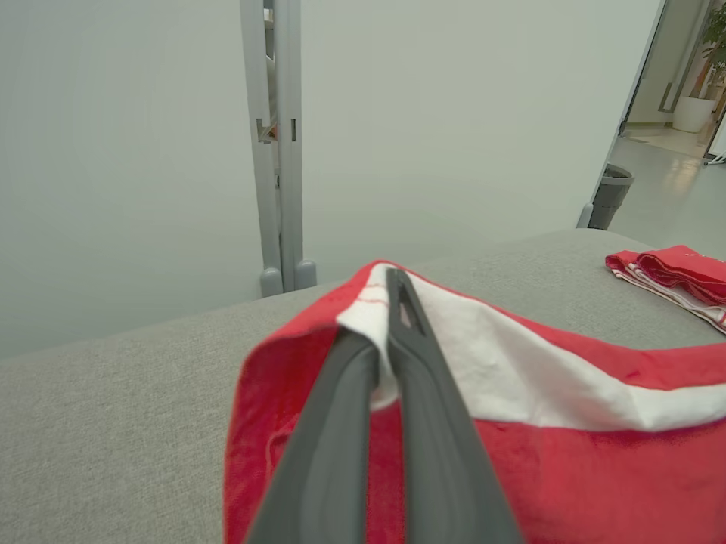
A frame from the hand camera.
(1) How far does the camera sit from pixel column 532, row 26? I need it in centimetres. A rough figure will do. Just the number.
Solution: 72
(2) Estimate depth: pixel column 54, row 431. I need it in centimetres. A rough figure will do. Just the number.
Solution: 24
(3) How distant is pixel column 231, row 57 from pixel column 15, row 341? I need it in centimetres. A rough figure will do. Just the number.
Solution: 52
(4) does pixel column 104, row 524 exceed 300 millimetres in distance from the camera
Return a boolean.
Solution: False
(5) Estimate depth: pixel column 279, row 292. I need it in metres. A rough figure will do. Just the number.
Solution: 0.71
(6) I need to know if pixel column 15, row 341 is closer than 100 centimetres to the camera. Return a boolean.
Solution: True
